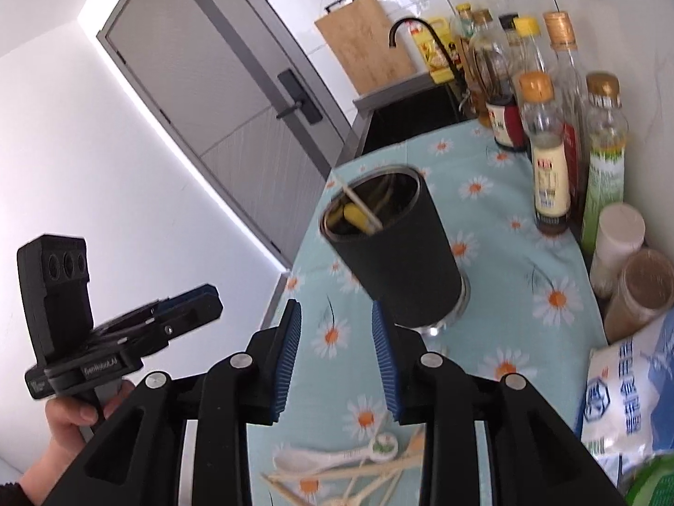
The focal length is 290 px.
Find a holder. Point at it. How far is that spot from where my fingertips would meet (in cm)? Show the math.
Where the fingertips would meet: at (336, 316), depth ≈ 12.9 cm
Holder: at (398, 255), depth ≈ 22.9 cm
Forward = object depth - fingertip depth = 22.9 - 12.9 = 10.0 cm
Right of the fingertips ≈ 5.1 cm
Down from the fingertips ≈ -2.2 cm
Distance = √(forward² + right² + down²) = √(10.0² + 5.1² + (-2.2)²) = 11.4 cm
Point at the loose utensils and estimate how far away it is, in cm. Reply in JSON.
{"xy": [352, 473], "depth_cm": 20.1}
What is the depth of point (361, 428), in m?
0.23
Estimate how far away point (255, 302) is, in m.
1.83
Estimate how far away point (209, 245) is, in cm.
162.6
